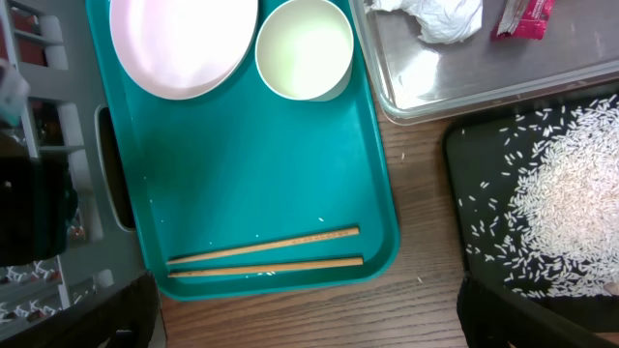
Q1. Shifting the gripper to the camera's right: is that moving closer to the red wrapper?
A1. yes

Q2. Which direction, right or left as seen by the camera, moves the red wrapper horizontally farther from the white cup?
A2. right

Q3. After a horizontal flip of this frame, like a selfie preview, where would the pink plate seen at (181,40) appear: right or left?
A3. right

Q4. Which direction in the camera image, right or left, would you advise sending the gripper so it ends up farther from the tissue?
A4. left

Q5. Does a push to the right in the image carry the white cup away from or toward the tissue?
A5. toward

